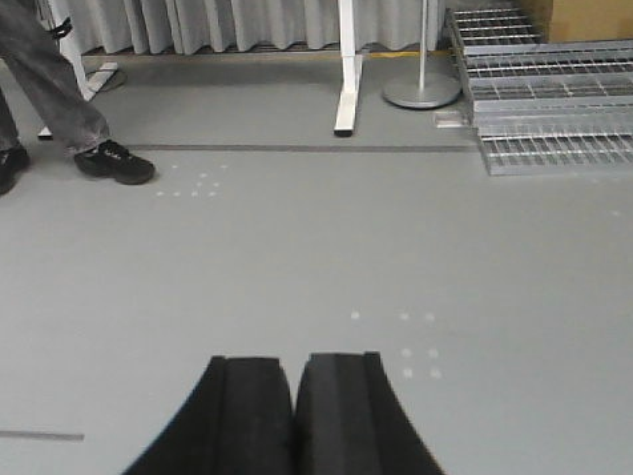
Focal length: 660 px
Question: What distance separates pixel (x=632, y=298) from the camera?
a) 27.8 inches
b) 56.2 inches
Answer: b) 56.2 inches

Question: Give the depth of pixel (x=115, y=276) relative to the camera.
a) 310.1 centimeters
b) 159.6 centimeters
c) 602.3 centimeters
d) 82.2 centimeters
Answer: b) 159.6 centimeters

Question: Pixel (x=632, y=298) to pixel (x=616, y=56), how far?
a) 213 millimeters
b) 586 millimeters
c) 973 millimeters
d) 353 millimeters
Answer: c) 973 millimeters

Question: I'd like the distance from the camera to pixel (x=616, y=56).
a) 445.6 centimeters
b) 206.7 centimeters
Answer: b) 206.7 centimeters

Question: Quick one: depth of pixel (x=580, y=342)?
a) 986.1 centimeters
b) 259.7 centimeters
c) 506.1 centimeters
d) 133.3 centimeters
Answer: d) 133.3 centimeters

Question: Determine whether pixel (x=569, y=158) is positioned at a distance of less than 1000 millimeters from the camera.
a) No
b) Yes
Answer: a) No

